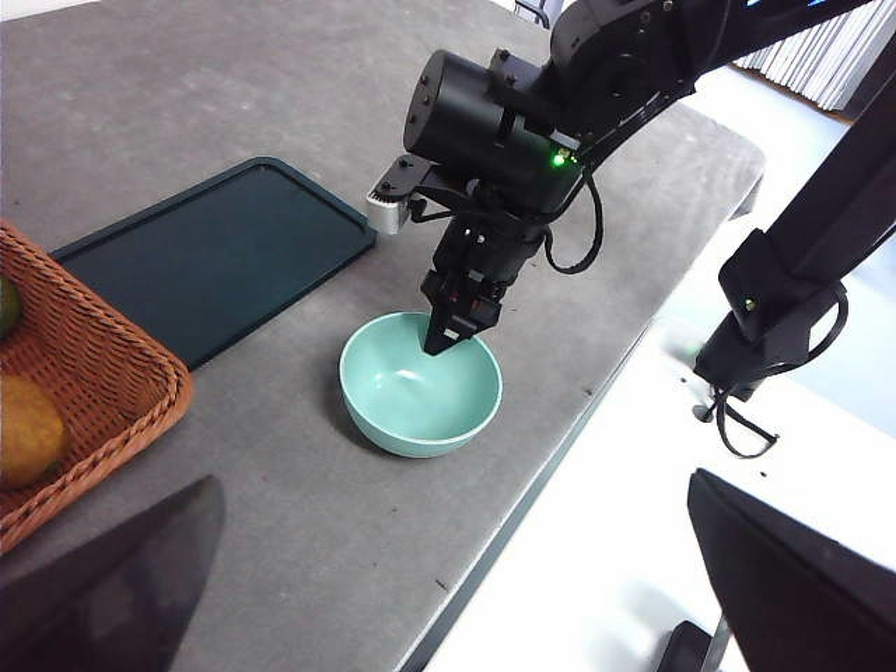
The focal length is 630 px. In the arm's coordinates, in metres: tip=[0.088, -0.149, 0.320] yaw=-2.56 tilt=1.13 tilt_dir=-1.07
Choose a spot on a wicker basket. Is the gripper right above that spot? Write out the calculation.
Wicker basket: pixel (119, 388)
Where the gripper would land: below the picture
Gap right in the picture ≈ -0.187 m
Gap up in the picture ≈ 0.211 m
Picture right, in the arm's axes = (cos(yaw), sin(yaw)) = (cos(-2.56), sin(-2.56)) = (-0.836, -0.549)
Picture up, in the arm's axes = (-sin(yaw), cos(yaw)) = (0.549, -0.836)
Move = gap right * picture right + gap up * picture up = -0.187 * (-0.836, -0.549) + 0.211 * (0.549, -0.836) = (0.272, -0.074) m
Target = tip + move = (0.088, -0.149) + (0.272, -0.074) = (0.360, -0.223) m
Length of the move = sqrt(0.272^2 + (-0.074)^2) = 0.282 m
Lined up (within 0.02 m)? 0.282 >= 0.02, so no
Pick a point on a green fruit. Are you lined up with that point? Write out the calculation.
Green fruit: pixel (10, 304)
Where the gripper would land: below the picture
Gap right in the picture ≈ -0.269 m
Gap up in the picture ≈ 0.257 m
Picture right, in the arm's axes = (cos(yaw), sin(yaw)) = (cos(-2.56), sin(-2.56)) = (-0.836, -0.549)
Picture up, in the arm's axes = (-sin(yaw), cos(yaw)) = (0.549, -0.836)
Move = gap right * picture right + gap up * picture up = -0.269 * (-0.836, -0.549) + 0.257 * (0.549, -0.836) = (0.366, -0.067) m
Target = tip + move = (0.088, -0.149) + (0.366, -0.067) = (0.454, -0.216) m
Length of the move = sqrt(0.366^2 + (-0.067)^2) = 0.372 m
Lined up (within 0.02 m)? 0.372 >= 0.02, so no
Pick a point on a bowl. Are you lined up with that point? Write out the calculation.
Bowl: pixel (415, 402)
Where the gripper would land: below the picture
Gap right in the picture ≈ 0.016 m
Gap up in the picture ≈ 0.255 m
Picture right, in the arm's axes = (cos(yaw), sin(yaw)) = (cos(-2.56), sin(-2.56)) = (-0.836, -0.549)
Picture up, in the arm's axes = (-sin(yaw), cos(yaw)) = (0.549, -0.836)
Move = gap right * picture right + gap up * picture up = 0.016 * (-0.836, -0.549) + 0.255 * (0.549, -0.836) = (0.127, -0.222) m
Target = tip + move = (0.088, -0.149) + (0.127, -0.222) = (0.215, -0.371) m
Length of the move = sqrt(0.127^2 + (-0.222)^2) = 0.256 m
Lined up (within 0.02 m)? 0.256 >= 0.02, so no
